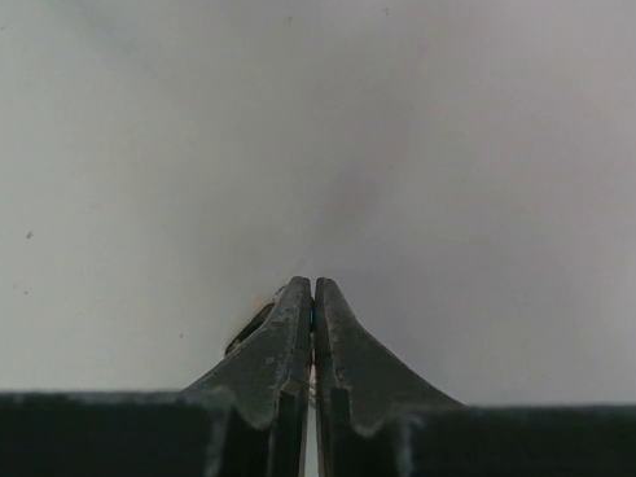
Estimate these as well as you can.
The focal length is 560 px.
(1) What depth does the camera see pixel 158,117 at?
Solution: It's roughly 0.153 meters from the lens.
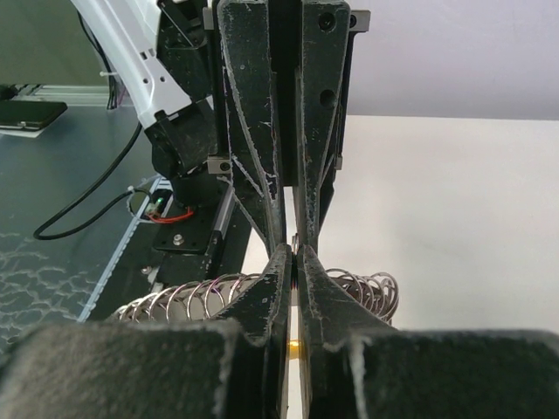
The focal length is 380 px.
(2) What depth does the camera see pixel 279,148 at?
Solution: It's roughly 0.168 meters from the lens.
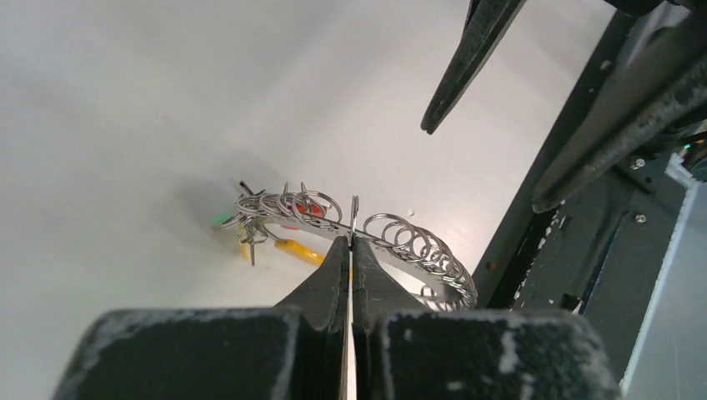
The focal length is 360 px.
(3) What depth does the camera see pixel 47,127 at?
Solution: It's roughly 0.235 meters from the lens.
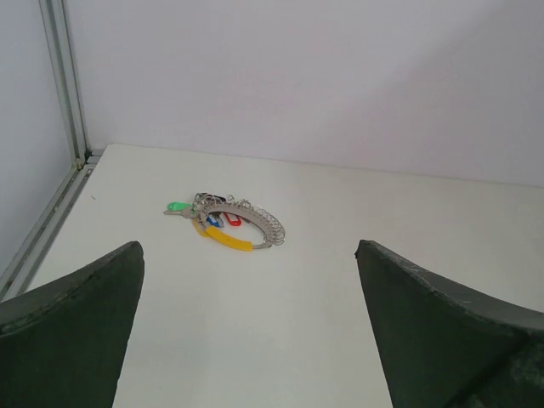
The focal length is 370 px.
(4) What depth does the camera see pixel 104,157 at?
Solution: It's roughly 0.698 meters from the lens.
